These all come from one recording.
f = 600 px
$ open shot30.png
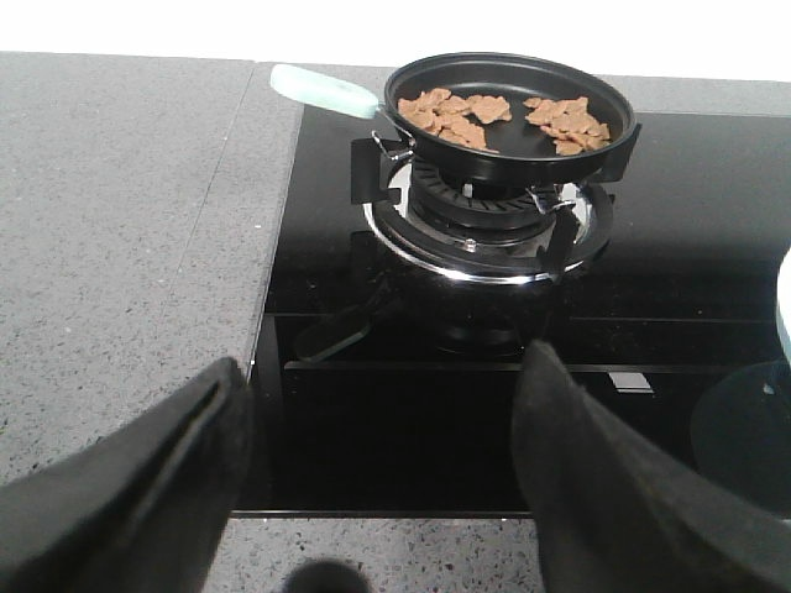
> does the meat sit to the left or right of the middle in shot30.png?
right
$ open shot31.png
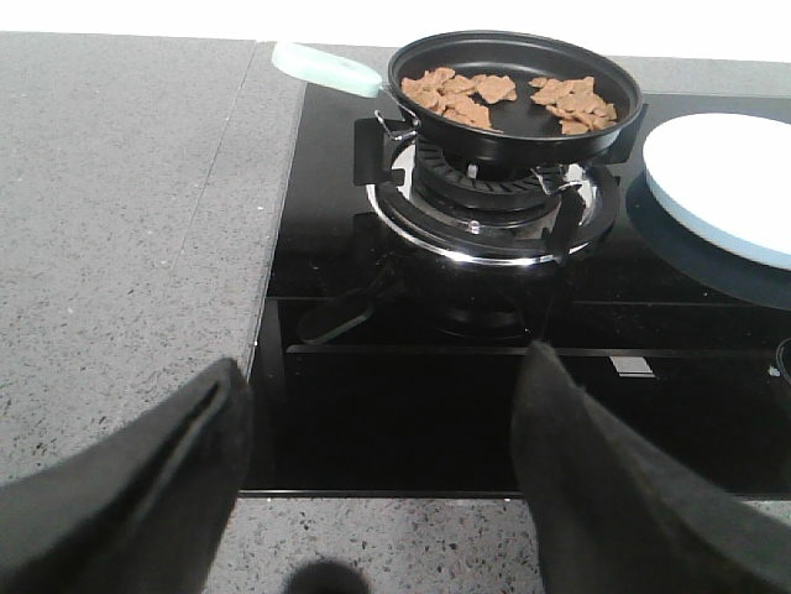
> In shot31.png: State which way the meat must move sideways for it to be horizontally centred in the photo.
left
